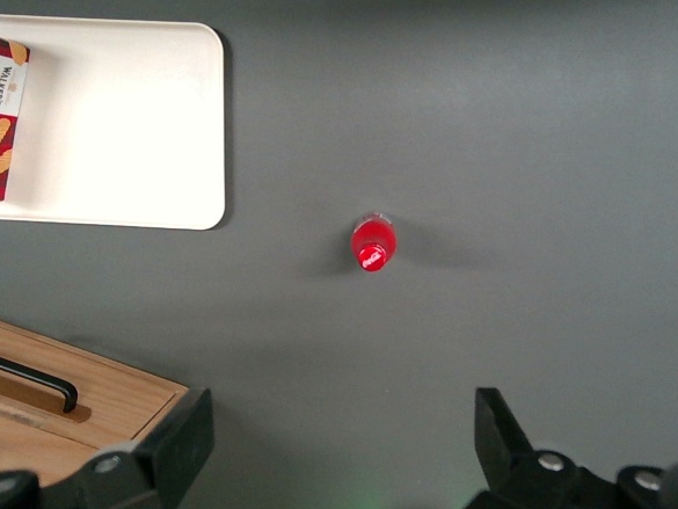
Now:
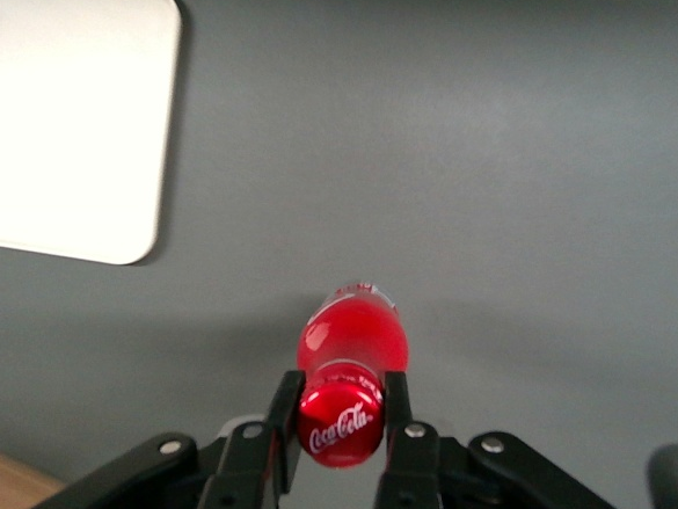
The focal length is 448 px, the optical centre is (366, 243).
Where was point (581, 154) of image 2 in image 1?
[524, 116]
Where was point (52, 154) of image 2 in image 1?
[145, 157]
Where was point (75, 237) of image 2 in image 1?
[169, 214]
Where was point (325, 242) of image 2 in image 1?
[345, 199]
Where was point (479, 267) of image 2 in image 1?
[456, 206]
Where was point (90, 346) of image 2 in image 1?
[189, 289]
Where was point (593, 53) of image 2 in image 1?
[528, 39]
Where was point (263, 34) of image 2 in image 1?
[284, 51]
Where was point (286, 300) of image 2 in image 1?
[322, 243]
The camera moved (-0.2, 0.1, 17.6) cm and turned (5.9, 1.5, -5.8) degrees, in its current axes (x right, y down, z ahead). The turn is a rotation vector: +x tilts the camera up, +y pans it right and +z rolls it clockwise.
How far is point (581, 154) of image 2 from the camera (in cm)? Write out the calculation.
Same point in image 1: (524, 116)
Lens distortion: small
Without the rotation = (524, 116) rotated by (-5.9, -1.5, 5.8) degrees = (517, 181)
Disparity in x = 517 − 581 = -64 px
Pixels from centre = 517 − 366 = 151 px
Depth = (focal length × move right − pixels from centre × move ahead) / disparity = (448 × (-0.2) − 151 × 17.6) / (-64) = (-89.6 − 2657.6) / (-64) = -2747.2 / (-64) = 42.9 cm
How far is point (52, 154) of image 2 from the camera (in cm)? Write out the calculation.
Same point in image 1: (145, 157)
Lens distortion: small
Without the rotation = (145, 157) rotated by (-5.9, -1.5, 5.8) degrees = (142, 181)
Disparity in x = 142 − 52 = 90 px
Pixels from centre = 142 − 366 = -224 px
Depth = (focal length × move right − pixels from centre × move ahead) / disparity = (448 × (-0.2) − (-224) × 17.6) / 90 = (-89.6 − (-3942.4)) / 90 = 3852.8 / 90 = 42.8 cm
